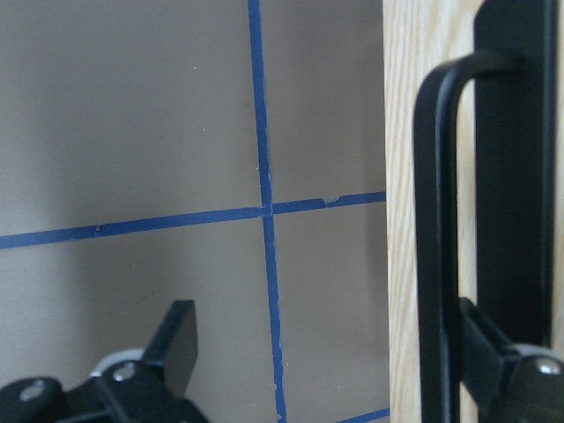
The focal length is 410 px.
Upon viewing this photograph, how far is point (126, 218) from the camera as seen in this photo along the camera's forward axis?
1.080 ft

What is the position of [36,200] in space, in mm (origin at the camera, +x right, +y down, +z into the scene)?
(-189, -7, 308)

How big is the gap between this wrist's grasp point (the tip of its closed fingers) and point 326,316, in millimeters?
249

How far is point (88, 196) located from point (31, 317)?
4.15 inches

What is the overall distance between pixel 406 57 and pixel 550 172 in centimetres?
11.1

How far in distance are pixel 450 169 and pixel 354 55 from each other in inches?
10.55

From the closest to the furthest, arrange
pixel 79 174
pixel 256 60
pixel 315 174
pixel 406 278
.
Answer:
pixel 406 278 → pixel 79 174 → pixel 256 60 → pixel 315 174

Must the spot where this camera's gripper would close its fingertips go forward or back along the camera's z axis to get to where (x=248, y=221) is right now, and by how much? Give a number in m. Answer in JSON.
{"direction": "forward", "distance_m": 0.200}

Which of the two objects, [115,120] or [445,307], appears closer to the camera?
[445,307]

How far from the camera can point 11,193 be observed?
303 mm

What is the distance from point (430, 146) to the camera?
12.5 cm

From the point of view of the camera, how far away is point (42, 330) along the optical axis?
32.6 centimetres

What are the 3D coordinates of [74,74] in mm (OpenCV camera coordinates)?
(-157, -99, 301)

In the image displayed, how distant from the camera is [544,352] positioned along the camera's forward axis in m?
0.130

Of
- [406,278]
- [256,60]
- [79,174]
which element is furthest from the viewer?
[256,60]

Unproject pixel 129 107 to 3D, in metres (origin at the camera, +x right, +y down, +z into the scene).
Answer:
(-0.123, -0.079, 0.316)

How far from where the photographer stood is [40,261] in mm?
317

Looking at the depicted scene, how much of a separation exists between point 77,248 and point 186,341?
23.5 centimetres

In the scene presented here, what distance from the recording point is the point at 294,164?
0.362 m

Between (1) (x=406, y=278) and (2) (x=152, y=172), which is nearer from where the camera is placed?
(1) (x=406, y=278)

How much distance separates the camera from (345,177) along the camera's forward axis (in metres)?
0.379

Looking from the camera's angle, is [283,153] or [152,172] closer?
[152,172]

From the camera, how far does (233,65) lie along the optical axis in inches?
13.11

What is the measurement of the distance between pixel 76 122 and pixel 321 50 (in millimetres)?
204

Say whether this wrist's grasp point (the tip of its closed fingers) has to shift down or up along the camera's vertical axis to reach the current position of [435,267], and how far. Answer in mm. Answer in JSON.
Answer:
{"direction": "up", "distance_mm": 21}

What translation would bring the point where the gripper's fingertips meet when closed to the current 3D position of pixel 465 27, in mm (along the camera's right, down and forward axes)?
(63, -116, 15)

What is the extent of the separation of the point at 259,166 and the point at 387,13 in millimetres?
166
